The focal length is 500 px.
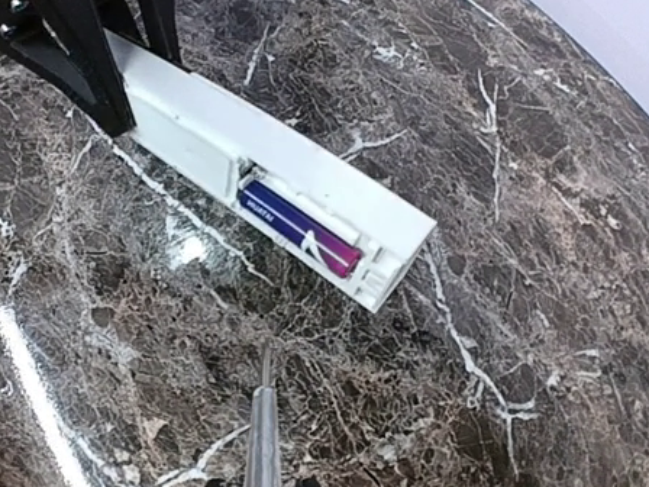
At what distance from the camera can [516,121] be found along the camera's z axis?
438 millimetres

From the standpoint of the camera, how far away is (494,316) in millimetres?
351

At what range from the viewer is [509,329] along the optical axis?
34.8cm

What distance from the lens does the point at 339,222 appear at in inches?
5.38

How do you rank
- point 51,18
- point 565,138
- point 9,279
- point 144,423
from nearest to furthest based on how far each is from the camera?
point 51,18 < point 144,423 < point 9,279 < point 565,138

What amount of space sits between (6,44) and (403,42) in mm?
389

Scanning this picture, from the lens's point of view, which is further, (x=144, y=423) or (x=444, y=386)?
(x=444, y=386)

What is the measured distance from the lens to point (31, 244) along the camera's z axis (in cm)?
32.9

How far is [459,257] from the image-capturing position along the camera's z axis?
0.368 meters

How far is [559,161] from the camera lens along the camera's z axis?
424 mm

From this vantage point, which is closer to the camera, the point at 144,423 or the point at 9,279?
the point at 144,423

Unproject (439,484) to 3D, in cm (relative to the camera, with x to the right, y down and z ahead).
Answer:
(7.9, 15.6, 29.5)

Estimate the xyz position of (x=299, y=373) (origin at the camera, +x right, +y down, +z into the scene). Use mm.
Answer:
(-16, 84, 317)

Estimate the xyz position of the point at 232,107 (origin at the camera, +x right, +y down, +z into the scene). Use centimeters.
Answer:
(-2.9, -4.3, 15.2)

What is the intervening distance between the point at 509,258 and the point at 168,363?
0.264 metres

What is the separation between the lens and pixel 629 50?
48.0 centimetres

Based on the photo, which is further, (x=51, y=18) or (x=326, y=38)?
(x=326, y=38)

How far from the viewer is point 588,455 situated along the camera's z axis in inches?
12.31

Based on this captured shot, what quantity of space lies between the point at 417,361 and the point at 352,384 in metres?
0.048

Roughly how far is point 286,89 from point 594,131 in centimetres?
31.2

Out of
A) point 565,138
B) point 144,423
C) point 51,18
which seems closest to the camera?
point 51,18

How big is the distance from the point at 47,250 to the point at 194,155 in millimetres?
239

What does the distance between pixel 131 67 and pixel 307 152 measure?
0.237ft
